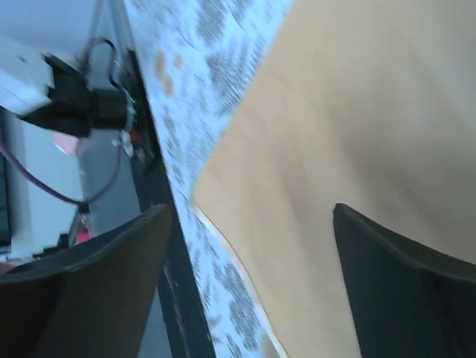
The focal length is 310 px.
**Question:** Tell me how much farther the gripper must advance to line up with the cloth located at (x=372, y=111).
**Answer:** 60 millimetres

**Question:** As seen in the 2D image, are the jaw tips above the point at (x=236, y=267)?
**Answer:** Yes

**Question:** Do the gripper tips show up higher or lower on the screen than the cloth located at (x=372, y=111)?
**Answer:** Lower

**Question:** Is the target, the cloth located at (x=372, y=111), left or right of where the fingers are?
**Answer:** Right

